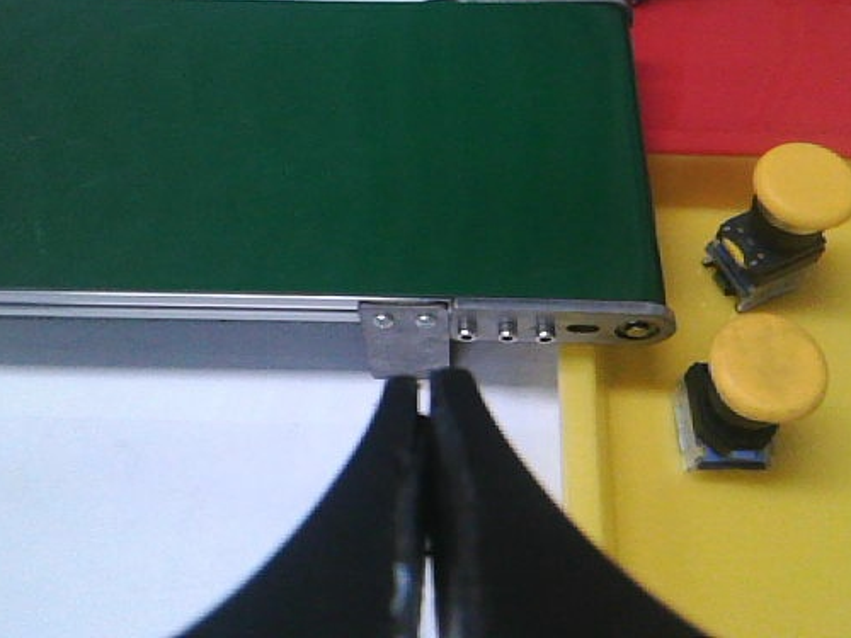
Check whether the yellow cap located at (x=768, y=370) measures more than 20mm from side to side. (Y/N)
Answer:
Y
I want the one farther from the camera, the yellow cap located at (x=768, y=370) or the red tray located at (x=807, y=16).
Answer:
red tray
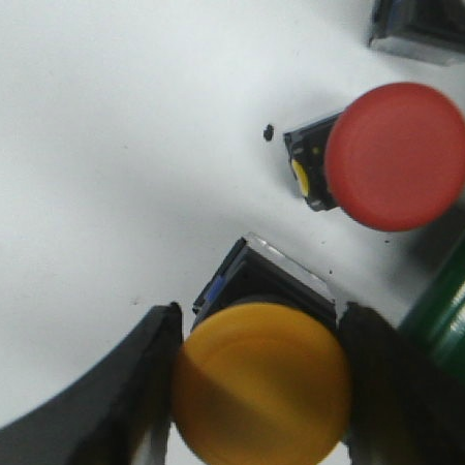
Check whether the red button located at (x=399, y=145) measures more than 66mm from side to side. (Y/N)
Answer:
N
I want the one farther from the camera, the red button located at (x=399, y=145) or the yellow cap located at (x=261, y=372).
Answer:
red button
